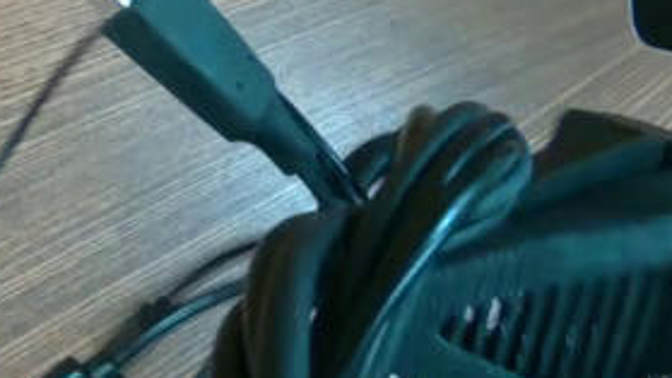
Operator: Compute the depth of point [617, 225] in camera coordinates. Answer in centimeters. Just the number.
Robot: 13.0
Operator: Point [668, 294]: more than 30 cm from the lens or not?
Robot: No
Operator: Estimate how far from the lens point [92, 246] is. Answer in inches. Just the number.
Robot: 11.9
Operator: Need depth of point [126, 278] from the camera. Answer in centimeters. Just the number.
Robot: 30.7
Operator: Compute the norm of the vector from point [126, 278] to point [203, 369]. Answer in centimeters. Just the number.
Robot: 4.9
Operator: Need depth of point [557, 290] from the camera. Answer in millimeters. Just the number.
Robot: 131
